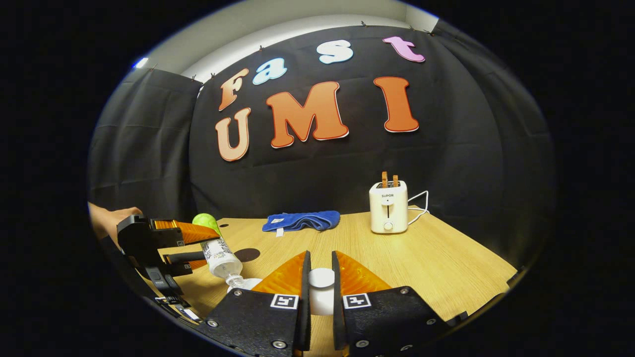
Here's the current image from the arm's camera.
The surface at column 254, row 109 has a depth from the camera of 723 millimetres.
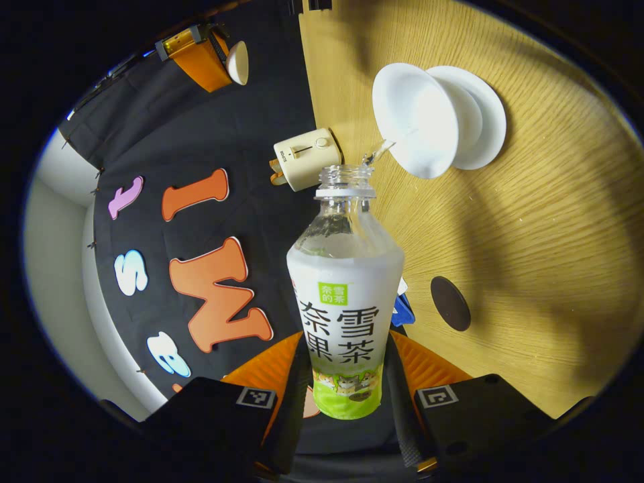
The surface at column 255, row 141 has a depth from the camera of 616 millimetres.
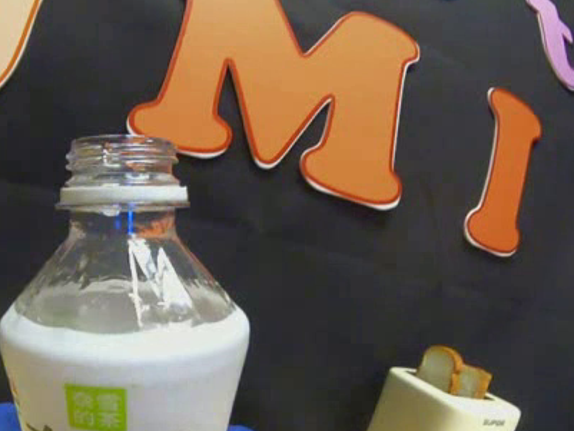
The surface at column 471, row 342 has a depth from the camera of 717 millimetres.
